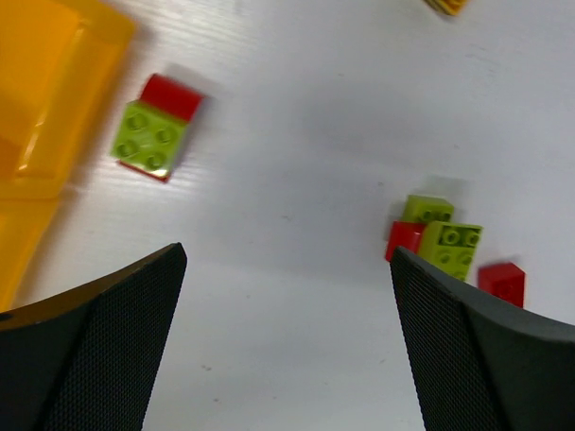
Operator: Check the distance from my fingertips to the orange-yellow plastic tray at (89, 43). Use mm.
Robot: 156 mm
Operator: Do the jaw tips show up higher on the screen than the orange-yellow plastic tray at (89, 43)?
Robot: no
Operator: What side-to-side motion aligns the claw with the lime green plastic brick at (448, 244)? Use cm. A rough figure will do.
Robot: 10 cm to the right
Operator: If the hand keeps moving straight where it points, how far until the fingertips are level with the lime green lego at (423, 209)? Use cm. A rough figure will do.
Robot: 9 cm
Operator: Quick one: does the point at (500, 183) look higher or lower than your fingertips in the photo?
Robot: higher
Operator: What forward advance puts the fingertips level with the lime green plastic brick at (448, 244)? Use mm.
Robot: 57 mm
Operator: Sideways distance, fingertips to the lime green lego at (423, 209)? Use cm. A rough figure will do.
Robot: 10 cm to the right
